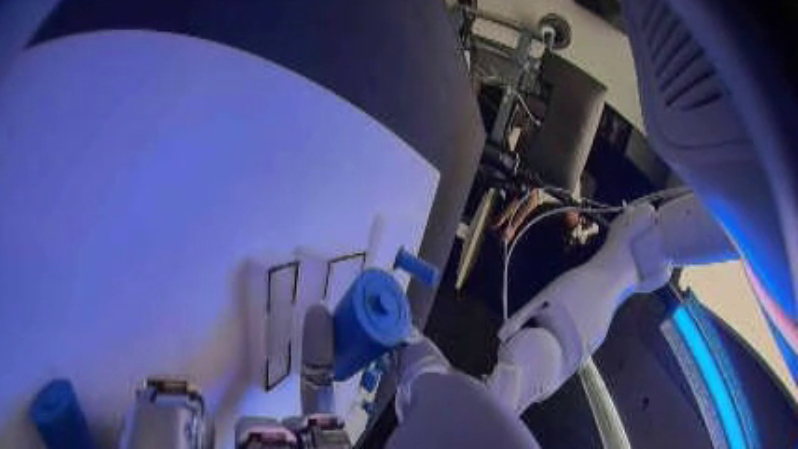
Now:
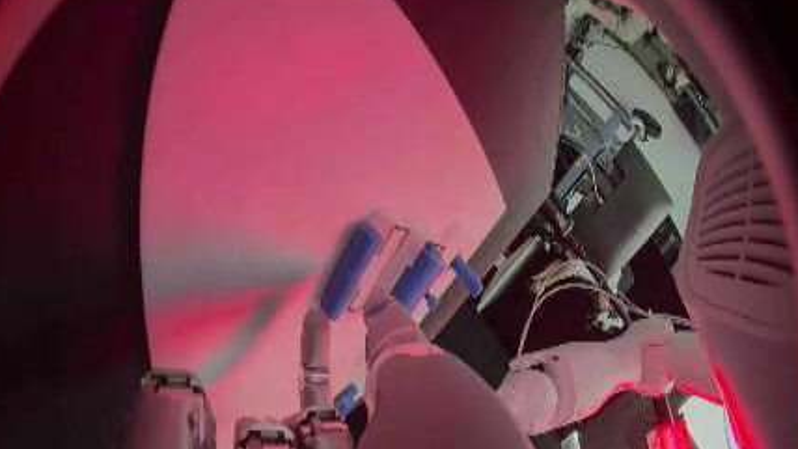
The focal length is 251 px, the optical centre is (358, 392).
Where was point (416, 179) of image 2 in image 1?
[287, 197]
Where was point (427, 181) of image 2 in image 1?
[306, 191]
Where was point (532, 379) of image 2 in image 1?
[526, 340]
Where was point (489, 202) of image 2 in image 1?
[414, 175]
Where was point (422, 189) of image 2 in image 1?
[303, 204]
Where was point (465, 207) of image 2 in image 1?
[382, 195]
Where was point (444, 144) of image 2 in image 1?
[306, 135]
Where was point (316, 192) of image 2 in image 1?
[142, 302]
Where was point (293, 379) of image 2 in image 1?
out of view
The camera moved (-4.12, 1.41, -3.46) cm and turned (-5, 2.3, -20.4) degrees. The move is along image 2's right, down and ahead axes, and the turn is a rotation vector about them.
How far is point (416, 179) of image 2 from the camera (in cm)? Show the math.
Match in image 1: (287, 197)
Lens distortion: too large to triangulate
Depth by eye ≈ 12.3 cm
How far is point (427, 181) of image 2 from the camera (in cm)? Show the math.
Match in image 1: (306, 191)
Lens distortion: too large to triangulate
Depth by eye ≈ 13.0 cm
